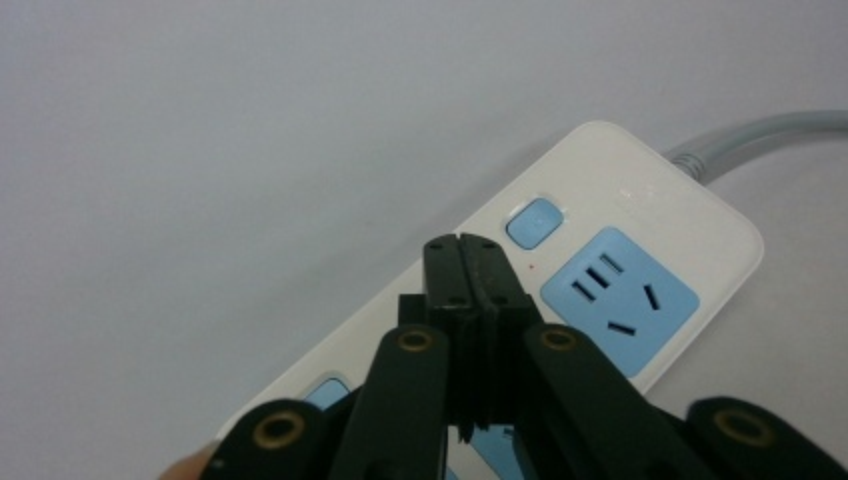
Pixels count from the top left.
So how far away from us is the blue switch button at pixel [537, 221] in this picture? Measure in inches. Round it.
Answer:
5 inches
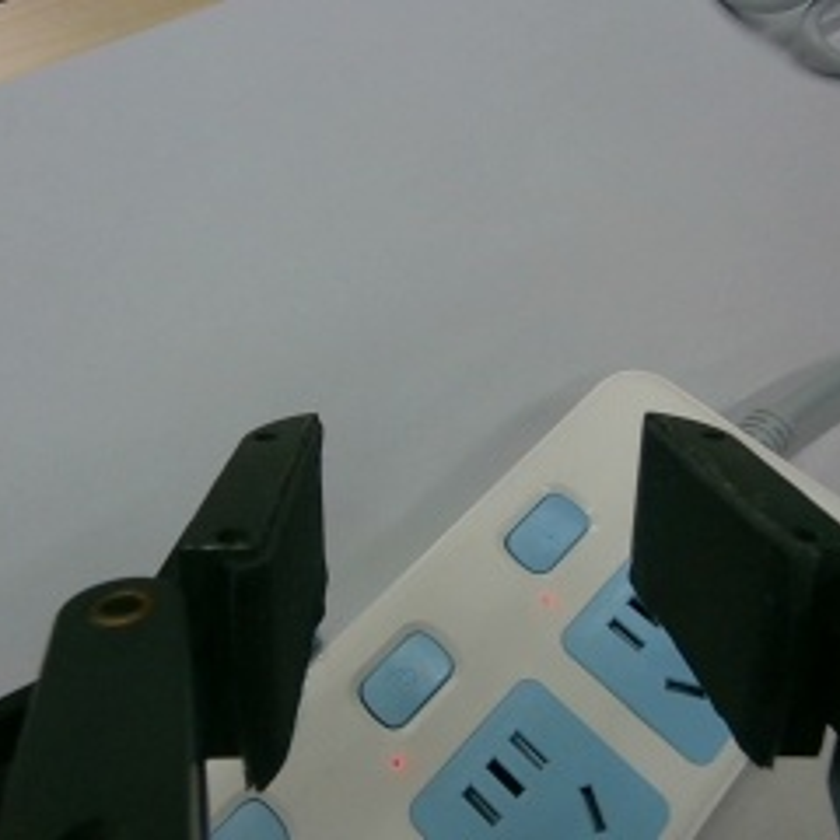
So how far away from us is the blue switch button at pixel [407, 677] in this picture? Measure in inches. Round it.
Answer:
6 inches
